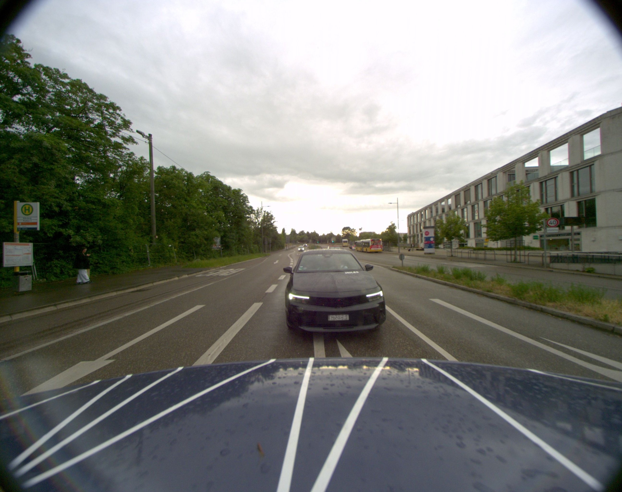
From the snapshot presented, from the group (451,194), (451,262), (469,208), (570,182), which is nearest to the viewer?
(451,262)

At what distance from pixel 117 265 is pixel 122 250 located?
112cm

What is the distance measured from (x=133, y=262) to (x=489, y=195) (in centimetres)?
5648

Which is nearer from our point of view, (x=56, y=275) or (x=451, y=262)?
(x=56, y=275)

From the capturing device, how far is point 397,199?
40482mm

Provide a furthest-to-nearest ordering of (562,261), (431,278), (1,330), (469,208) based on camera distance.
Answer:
(469,208) → (562,261) → (431,278) → (1,330)

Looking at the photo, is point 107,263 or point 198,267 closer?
point 107,263

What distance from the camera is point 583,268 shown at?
12.2m

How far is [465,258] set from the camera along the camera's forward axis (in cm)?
2301

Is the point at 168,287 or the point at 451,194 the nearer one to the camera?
the point at 168,287

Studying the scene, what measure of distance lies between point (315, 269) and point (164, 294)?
680 centimetres

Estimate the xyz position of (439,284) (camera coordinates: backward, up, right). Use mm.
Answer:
(-8676, -1419, 5043)

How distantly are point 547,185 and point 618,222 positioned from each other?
9880mm

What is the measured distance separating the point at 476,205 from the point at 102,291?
6036 centimetres

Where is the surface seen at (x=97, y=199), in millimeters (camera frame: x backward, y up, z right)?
(-12329, 2724, -12116)

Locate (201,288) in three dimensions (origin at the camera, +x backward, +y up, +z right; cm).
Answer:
(-981, -179, -499)

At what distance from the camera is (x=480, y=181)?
45.6m

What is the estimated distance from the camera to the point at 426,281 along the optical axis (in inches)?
375

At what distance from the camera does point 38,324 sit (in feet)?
18.5

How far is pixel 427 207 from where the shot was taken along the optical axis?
244 ft

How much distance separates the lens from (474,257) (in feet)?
81.0

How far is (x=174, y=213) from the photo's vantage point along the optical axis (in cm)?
2374

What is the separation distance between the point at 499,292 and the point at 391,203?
36.1m
